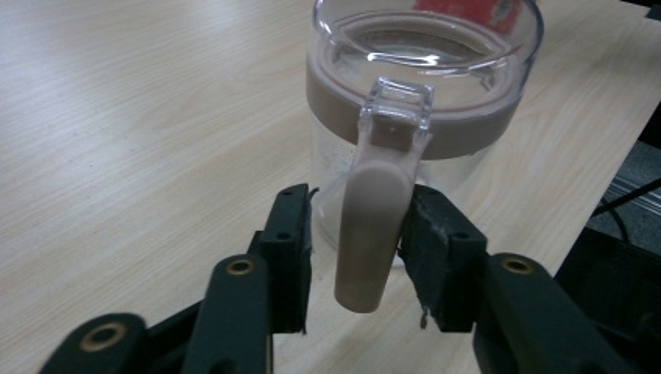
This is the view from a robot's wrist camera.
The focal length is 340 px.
Of the two, pixel (103, 278) and pixel (248, 261), which one is farther back?
A: pixel (248, 261)
B: pixel (103, 278)
Answer: B
Measure how far the beige handle at (374, 226) and pixel (504, 276) are from each other.
A: 1.2 inches
B: 1.7 inches
Answer: A
Tell me the distance from the viewpoint to the beige handle at (374, 226).
A: 3.3 inches
B: 1.0 inches
C: 1.8 inches
Answer: A
